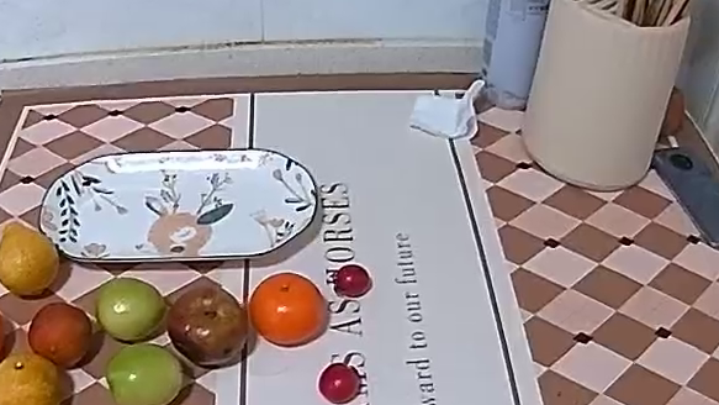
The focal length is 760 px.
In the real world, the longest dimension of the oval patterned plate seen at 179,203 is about 11.1 inches.
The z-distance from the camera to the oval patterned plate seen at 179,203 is 30.5 inches.
